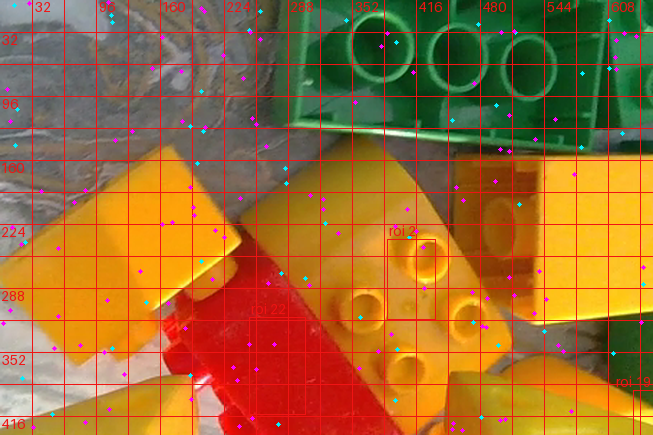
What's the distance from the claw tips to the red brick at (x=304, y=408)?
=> Something like 4 millimeters.
